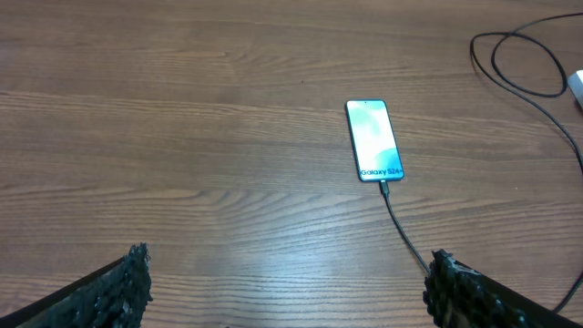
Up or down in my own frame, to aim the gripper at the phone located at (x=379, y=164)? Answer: down
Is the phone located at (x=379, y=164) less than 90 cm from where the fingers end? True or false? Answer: true
